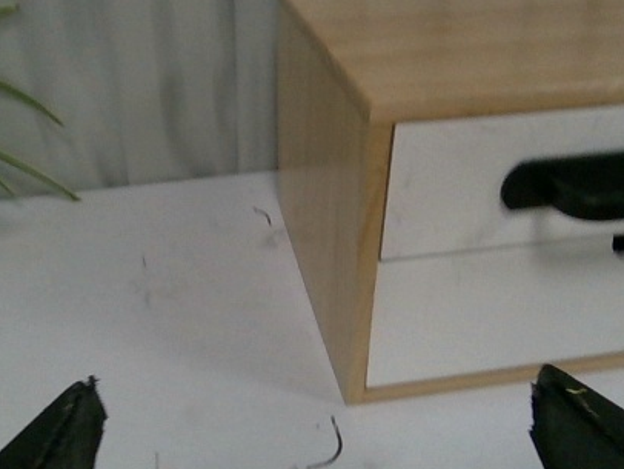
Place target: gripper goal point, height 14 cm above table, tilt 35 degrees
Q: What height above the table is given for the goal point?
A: 14 cm
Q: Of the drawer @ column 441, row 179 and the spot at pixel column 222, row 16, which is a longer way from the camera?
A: the spot at pixel column 222, row 16
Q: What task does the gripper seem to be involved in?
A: Probably opening or closing a drawer
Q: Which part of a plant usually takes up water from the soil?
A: The roots
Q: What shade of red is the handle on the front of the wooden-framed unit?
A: It's black, not red
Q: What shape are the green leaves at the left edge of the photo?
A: Long, thin and pointed
